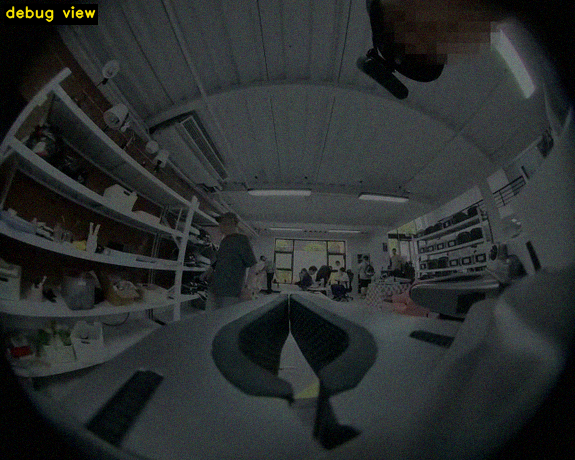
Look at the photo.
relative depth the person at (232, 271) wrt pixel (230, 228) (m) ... -0.19
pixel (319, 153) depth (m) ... 1.94
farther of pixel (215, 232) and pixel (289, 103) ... pixel (215, 232)
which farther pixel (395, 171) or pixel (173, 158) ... pixel (395, 171)
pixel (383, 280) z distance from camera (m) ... 2.66
